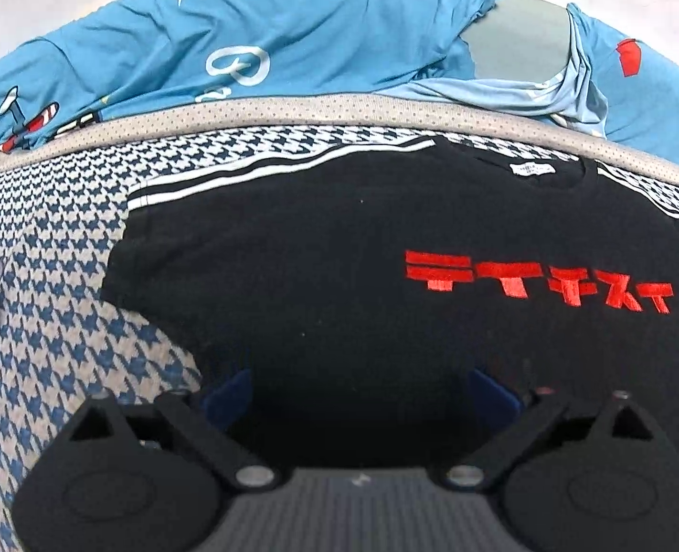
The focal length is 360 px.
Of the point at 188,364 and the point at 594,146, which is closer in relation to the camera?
the point at 188,364

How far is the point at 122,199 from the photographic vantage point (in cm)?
26.2

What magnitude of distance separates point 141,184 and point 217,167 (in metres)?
0.07

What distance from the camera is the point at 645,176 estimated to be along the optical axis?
12.24 inches

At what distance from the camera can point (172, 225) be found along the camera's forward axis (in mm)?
228

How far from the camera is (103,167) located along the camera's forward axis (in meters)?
0.30

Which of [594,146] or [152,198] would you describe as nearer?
[152,198]

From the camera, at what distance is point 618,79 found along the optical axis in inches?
11.18

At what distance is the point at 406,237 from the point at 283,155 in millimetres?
134

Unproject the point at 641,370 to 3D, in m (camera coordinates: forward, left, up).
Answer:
(0.151, -0.182, -0.056)

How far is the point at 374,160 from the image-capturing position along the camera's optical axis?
0.855ft

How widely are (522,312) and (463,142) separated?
0.20 metres

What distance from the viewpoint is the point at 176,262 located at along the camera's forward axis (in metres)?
0.21

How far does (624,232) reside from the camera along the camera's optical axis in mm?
220

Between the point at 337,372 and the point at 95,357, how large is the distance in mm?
146

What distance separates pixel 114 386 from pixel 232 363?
2.93 inches

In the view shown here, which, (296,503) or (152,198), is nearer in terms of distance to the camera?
(296,503)

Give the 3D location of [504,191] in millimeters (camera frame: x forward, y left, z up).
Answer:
(240, -122, 64)

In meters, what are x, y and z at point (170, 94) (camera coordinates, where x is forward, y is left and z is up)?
(0.330, 0.193, 0.204)

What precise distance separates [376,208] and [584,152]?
0.28 metres

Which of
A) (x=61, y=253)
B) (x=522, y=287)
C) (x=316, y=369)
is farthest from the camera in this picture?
(x=61, y=253)

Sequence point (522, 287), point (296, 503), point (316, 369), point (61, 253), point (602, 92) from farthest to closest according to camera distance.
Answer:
point (602, 92) → point (61, 253) → point (522, 287) → point (316, 369) → point (296, 503)

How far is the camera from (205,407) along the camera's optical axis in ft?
0.32
